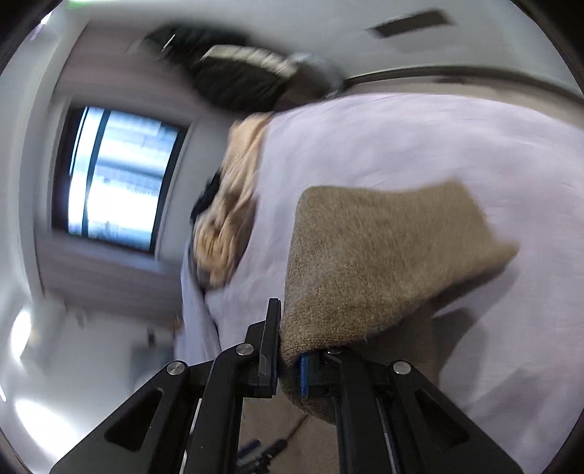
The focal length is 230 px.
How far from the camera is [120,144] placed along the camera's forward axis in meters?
1.574

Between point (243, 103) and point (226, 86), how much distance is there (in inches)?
7.27

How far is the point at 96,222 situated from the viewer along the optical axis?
177.5 cm

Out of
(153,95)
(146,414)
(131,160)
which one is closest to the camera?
(146,414)

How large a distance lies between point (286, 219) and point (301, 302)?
0.281 m

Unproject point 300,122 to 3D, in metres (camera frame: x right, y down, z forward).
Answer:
(0.025, -0.236, 0.379)

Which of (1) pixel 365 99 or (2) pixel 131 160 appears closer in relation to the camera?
(1) pixel 365 99

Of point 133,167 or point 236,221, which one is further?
point 133,167

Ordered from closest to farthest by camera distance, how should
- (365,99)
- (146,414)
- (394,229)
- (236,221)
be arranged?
(146,414) → (394,229) → (365,99) → (236,221)

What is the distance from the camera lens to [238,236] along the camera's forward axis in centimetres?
57.1

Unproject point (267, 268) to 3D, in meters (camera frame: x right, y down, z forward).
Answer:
(-0.036, 0.040, 0.420)

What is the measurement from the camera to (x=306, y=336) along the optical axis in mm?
83

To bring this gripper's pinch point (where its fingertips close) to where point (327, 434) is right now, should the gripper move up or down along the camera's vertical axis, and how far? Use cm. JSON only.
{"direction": "down", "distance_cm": 17.9}

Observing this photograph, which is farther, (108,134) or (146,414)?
(108,134)

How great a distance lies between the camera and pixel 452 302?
0.118 metres

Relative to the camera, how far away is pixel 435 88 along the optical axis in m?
0.679

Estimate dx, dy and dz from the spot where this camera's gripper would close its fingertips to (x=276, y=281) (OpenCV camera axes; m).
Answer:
(-0.018, 0.020, 0.245)

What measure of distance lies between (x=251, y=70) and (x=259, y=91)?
0.176 m

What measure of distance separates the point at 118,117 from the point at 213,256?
2.022 metres

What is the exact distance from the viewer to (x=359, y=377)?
0.062 m

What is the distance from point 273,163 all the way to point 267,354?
1.471ft

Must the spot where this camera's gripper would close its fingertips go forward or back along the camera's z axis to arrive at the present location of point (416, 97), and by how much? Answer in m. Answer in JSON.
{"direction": "forward", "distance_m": 0.040}

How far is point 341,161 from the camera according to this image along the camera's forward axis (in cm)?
24.3

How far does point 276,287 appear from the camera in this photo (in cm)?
36.8

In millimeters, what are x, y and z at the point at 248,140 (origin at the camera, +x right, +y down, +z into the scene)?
(-123, -343, 659)

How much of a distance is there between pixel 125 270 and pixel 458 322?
7.724 feet

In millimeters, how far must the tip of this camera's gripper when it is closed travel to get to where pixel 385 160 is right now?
158
